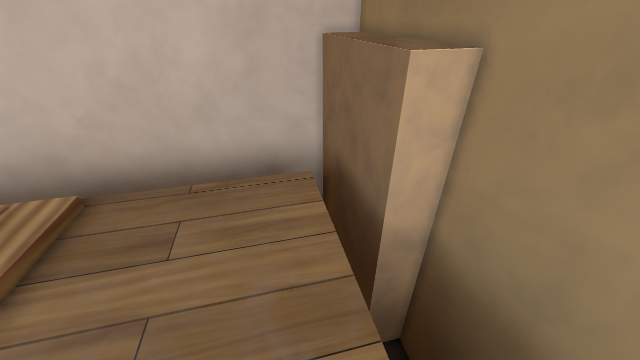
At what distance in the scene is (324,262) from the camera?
46.8cm

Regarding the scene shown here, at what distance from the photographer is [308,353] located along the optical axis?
1.121 ft

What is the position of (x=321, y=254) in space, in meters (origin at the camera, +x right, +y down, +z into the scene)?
(0.003, 0.138, 0.484)

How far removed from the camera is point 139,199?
0.64m

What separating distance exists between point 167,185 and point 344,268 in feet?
3.67

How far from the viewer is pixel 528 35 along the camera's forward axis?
0.43m

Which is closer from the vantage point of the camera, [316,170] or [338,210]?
[338,210]

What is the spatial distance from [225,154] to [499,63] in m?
1.09

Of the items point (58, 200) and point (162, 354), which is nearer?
point (162, 354)

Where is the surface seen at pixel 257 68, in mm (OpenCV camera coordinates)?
(-259, -462, 1082)

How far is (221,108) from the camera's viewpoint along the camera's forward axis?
1130 millimetres

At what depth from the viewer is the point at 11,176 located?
107.8 cm

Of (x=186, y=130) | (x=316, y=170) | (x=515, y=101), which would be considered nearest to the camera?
(x=515, y=101)

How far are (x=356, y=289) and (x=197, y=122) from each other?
1.02m

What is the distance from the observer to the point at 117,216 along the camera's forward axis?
582 millimetres

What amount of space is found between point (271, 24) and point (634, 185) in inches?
42.85

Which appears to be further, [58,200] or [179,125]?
[179,125]

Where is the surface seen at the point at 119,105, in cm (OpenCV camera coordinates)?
(-79.6, -29.6, 103.6)

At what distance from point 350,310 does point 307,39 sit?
3.385ft

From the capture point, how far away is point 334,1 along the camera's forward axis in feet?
3.35

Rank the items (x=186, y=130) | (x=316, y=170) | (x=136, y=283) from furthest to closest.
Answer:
(x=316, y=170)
(x=186, y=130)
(x=136, y=283)

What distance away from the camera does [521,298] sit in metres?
0.51

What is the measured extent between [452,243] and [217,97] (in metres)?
1.03
